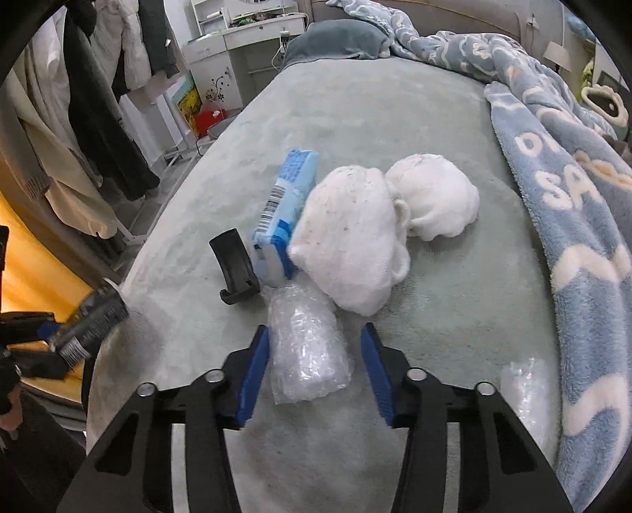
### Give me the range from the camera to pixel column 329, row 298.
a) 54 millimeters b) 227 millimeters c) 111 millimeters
c)

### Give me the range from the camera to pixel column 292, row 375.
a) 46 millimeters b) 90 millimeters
b)

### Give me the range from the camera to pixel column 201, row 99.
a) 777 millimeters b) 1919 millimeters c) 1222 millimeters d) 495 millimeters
c)

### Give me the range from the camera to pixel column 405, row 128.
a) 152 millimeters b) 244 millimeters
b)

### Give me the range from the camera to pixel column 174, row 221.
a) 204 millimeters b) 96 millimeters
a)

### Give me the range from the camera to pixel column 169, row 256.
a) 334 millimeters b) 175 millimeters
b)

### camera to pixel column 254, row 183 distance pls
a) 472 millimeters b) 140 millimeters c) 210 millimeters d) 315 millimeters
c)

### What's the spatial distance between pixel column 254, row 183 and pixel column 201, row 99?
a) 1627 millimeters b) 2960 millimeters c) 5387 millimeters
a)

